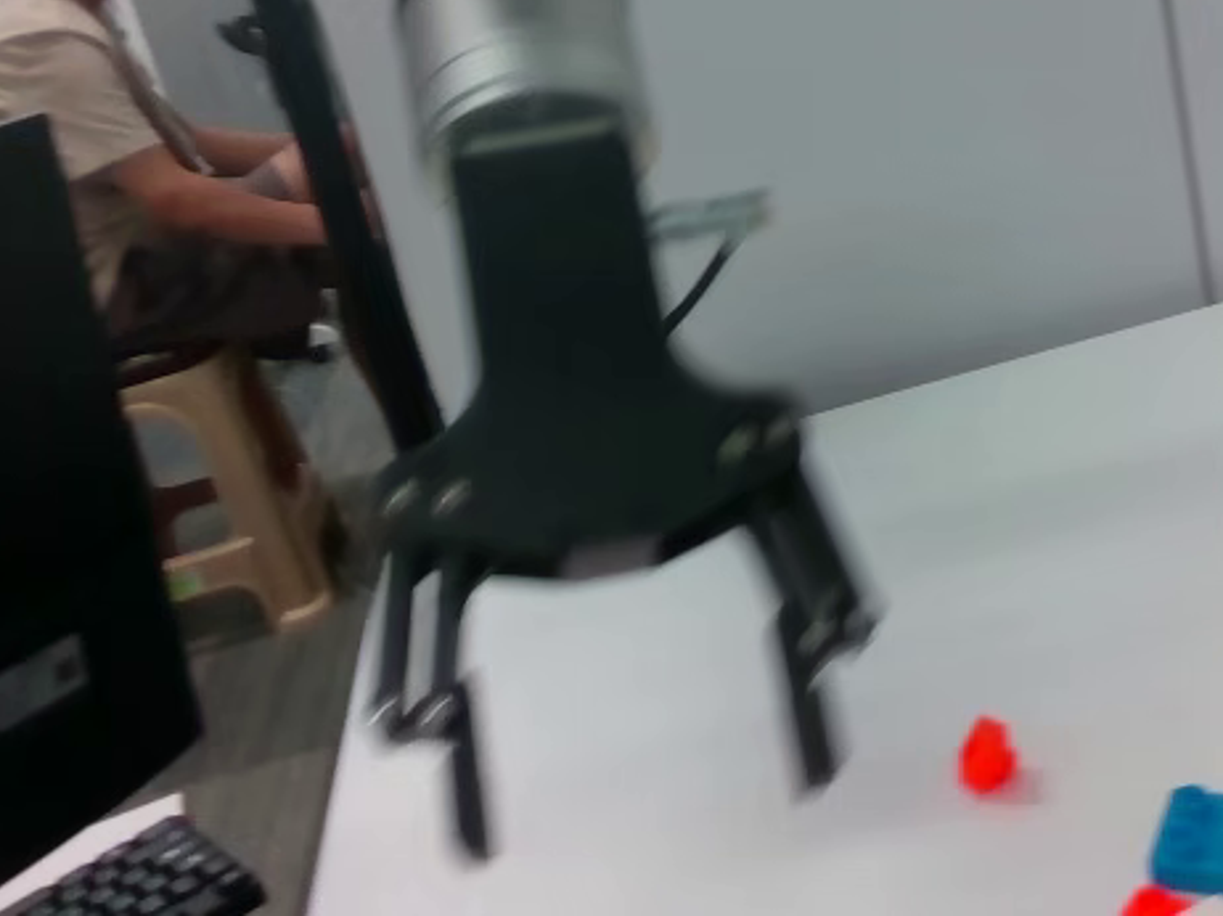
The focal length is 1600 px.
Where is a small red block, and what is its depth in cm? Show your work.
Position in the image: (988, 758)
Opposite edges: (987, 718), (987, 792)
Apparent size = 792 − 718 = 74 px
Physical size ≈ 2.2 cm
Distance = focal length × physical size / apparent size = 1600 × 2.2 / 74 = 47.6 cm
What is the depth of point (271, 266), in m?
2.445
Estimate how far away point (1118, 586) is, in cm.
57.6
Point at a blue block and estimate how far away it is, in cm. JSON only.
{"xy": [1219, 843], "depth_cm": 43.1}
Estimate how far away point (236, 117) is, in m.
3.531
